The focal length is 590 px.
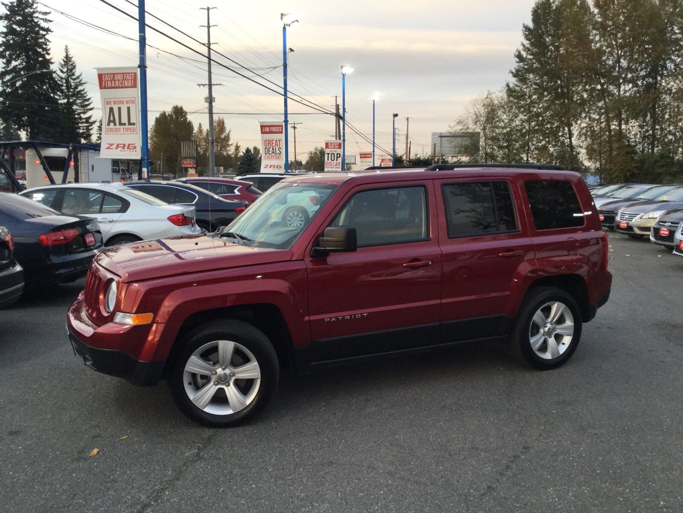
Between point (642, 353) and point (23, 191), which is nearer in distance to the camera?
point (642, 353)

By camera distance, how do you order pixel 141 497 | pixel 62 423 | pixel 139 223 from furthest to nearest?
pixel 139 223 → pixel 62 423 → pixel 141 497

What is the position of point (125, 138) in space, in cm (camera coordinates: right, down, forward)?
(-570, -311, 1551)

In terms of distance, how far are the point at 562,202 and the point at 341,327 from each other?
2.47 meters

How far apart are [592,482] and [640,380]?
207 cm

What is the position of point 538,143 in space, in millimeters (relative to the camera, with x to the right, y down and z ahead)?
(14420, -8251, 43125)

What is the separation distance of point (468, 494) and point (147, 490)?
179cm

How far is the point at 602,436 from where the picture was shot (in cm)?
396

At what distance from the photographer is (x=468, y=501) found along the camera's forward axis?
3188 millimetres

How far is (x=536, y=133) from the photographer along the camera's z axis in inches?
1689

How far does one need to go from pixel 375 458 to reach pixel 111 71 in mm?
14501

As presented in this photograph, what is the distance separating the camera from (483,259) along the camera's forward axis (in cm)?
481

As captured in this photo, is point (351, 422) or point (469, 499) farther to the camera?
point (351, 422)

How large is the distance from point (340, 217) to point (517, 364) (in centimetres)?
232

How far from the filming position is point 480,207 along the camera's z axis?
496 cm

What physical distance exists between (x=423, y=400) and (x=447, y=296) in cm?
84

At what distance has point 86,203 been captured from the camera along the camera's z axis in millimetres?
9680

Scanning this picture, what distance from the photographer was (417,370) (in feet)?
17.4

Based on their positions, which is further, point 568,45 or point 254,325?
point 568,45

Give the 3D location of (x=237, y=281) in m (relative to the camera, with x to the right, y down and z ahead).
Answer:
(-0.70, 0.17, 3.98)

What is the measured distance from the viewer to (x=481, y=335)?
16.3 ft

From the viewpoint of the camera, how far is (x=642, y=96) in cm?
3300

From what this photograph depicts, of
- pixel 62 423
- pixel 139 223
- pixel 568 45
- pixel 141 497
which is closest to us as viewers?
pixel 141 497
